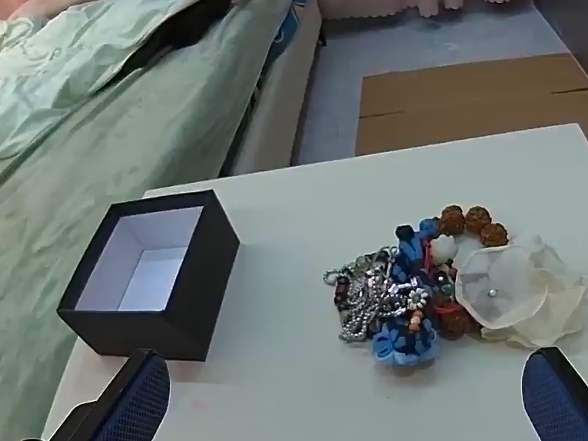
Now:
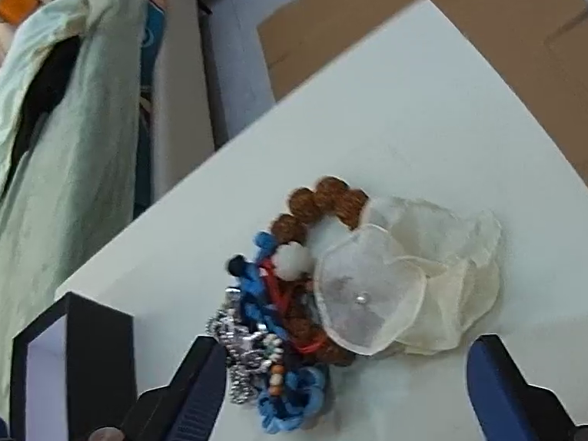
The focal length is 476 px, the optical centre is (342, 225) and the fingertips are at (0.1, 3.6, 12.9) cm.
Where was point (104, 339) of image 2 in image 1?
[219, 247]
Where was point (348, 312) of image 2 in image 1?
[477, 298]
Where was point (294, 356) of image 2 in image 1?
[430, 311]
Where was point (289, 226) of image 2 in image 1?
[440, 227]
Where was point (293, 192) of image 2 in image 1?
[448, 206]
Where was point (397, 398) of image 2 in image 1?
[490, 371]
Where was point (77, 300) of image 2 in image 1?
[214, 202]
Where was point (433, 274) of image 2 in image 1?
[555, 291]
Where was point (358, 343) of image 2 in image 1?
[485, 318]
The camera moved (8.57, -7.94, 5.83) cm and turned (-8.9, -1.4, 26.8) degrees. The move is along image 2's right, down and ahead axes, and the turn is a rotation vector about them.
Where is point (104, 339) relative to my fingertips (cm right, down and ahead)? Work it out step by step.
Same point in image 1: (219, 247)
Lens distortion: too large to triangulate
Depth by eye ≈ 29.7 cm
Right of the camera ≈ -16.7 cm
Down from the camera ≈ 8.1 cm
From the fingertips = (right, down, depth) − fingertips = (-16.7, 8.1, 29.7) − (0.1, 3.6, 12.9) = (-16.8, 4.5, 16.8) cm
Between the fingers? no
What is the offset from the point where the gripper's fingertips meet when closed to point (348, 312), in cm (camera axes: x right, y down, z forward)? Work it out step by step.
Same point in image 1: (477, 298)
Lens distortion: small
Without the rotation = (477, 298) rotated by (8.9, 1.4, -26.8) degrees = (491, 155)
Disparity in y = 155 − 312 = -157 px
Pixels from centre = 155 − 225 = -70 px
Depth = (focal length × move down − pixels from centre × move ahead) / disparity = (476 × (-7.94) − (-70) × 5.83) / (-157) = (-3779.44 − (-408.1)) / (-157) = -3371.34 / (-157) = 21.5 cm
Right of the camera = (x − centre x) × depth / focal length = (348 − 342) × 21.5 / 476 = 0.3 cm
Down from the camera = (y − centre y) × depth / focal length = (312 − 225) × 21.5 / 476 = 3.9 cm
From the fingertips = (right, down, depth) − fingertips = (0.3, 3.9, 21.5) − (0.1, 3.6, 12.9) = (0.2, 0.3, 8.6) cm
Between the fingers? no
